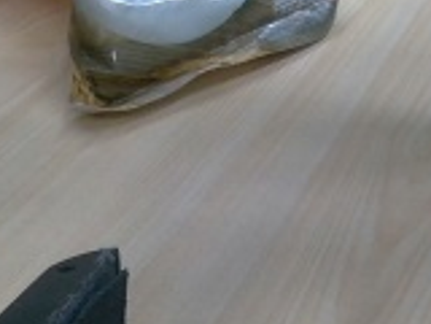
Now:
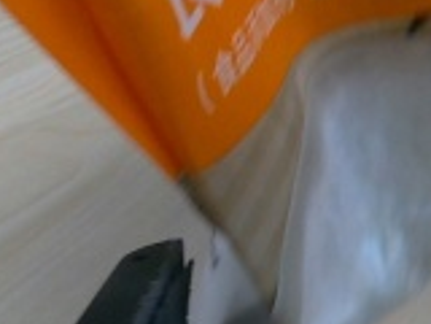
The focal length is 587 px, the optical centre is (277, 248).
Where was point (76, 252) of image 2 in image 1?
[56, 122]
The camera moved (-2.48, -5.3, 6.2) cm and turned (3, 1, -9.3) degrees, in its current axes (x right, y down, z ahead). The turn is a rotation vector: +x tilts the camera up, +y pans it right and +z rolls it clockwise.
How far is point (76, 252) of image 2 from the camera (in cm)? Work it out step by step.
In image 1: (56, 122)
Lens distortion: small
Corrected for the turn = (56, 122) rotated by (-3, -1, 9.3) degrees = (68, 118)
Disparity in y = 118 - 252 = -134 px
Pixels from centre = 118 - 248 = -130 px
Depth = (focal length · move down - pixels from centre · move ahead) / disparity = (587 · (-5.3) - (-130) · 6.2) / (-134) = (-3111.1 - (-806)) / (-134) = -2305.1 / (-134) = 17.2 cm
